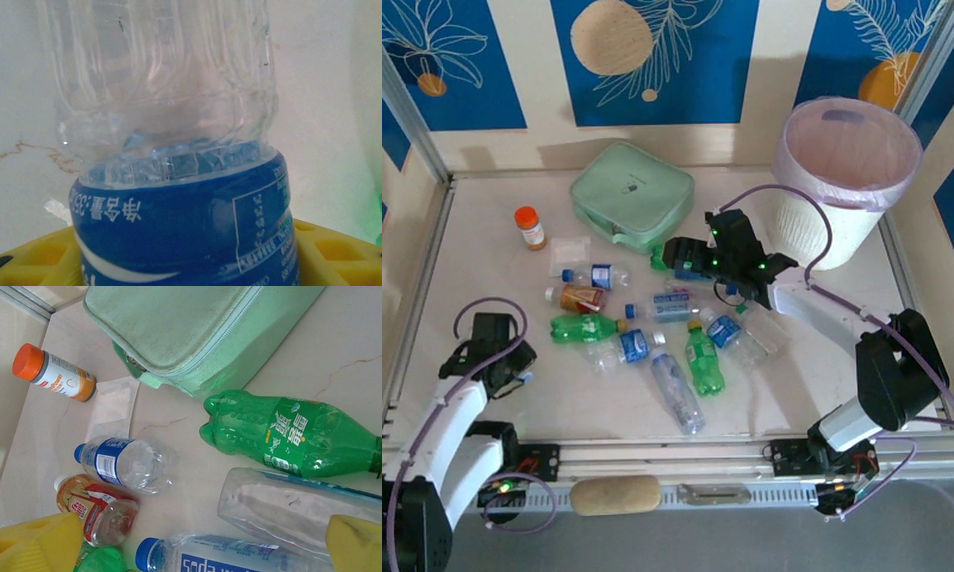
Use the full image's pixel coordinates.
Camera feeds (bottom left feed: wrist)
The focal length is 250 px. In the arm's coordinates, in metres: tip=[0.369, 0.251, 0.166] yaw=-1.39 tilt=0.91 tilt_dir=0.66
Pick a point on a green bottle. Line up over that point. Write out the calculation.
Green bottle: at (296, 437)
Spot straight below the gripper: (274, 522)
Error right in the picture: about 0.023 m
Error up in the picture: about 0.057 m
Picture right, in the arm's axes = (cos(yaw), sin(yaw)) = (cos(-1.39), sin(-1.39)) = (0.180, -0.984)
Picture up, in the arm's axes = (-sin(yaw), cos(yaw)) = (0.984, 0.180)
Move = error right * picture right + error up * picture up = 0.023 * (0.180, -0.984) + 0.057 * (0.984, 0.180) = (0.060, -0.012) m
New position = tip + move = (0.369, 0.251) + (0.060, -0.012) = (0.429, 0.239) m
Distance to move = sqrt(0.060^2 + (-0.012)^2) = 0.061 m
Lined up already (within 0.02 m)? 0.061 >= 0.02, so no
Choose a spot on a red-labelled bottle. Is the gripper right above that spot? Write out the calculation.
Red-labelled bottle: at (94, 507)
Spot straight below the gripper: (274, 522)
Error right in the picture: about -0.194 m
Error up in the picture: about 0.012 m
Picture right, in the arm's axes = (cos(yaw), sin(yaw)) = (cos(-1.39), sin(-1.39)) = (0.180, -0.984)
Picture up, in the arm's axes = (-sin(yaw), cos(yaw)) = (0.984, 0.180)
Move = error right * picture right + error up * picture up = -0.194 * (0.180, -0.984) + 0.012 * (0.984, 0.180) = (-0.023, 0.193) m
New position = tip + move = (0.369, 0.251) + (-0.023, 0.193) = (0.346, 0.444) m
Distance to move = sqrt((-0.023)^2 + 0.193^2) = 0.194 m
Lined up (within 0.02 m)? 0.194 >= 0.02, so no
